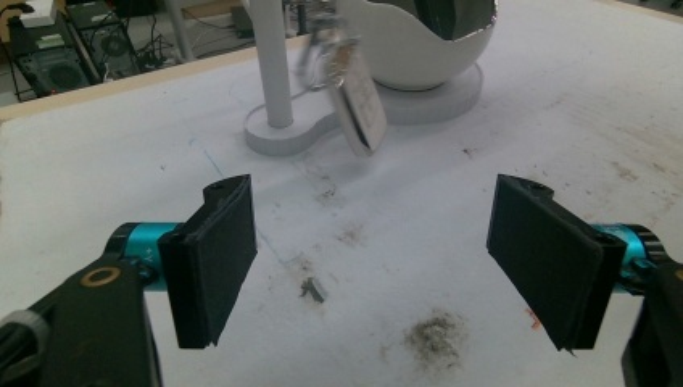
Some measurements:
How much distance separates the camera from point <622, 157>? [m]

0.275 m

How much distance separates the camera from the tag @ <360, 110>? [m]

0.237 m

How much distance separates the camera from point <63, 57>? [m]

1.097 m

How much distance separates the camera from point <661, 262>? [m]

0.073 m

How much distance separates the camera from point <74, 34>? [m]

1.184 m

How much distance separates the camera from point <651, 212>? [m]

0.233 m

